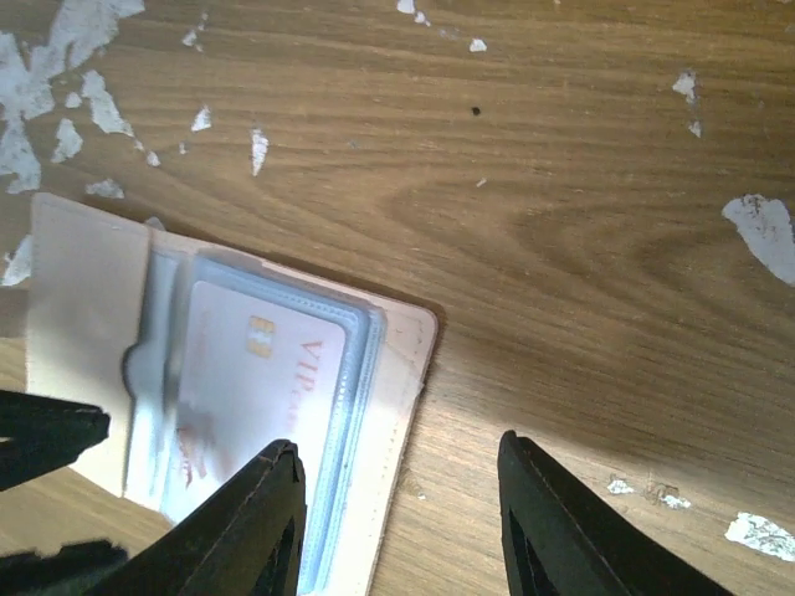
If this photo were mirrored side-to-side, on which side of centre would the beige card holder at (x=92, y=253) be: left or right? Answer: Right
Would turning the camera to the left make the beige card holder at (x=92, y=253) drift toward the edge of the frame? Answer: No
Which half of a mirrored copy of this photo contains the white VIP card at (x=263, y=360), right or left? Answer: Right
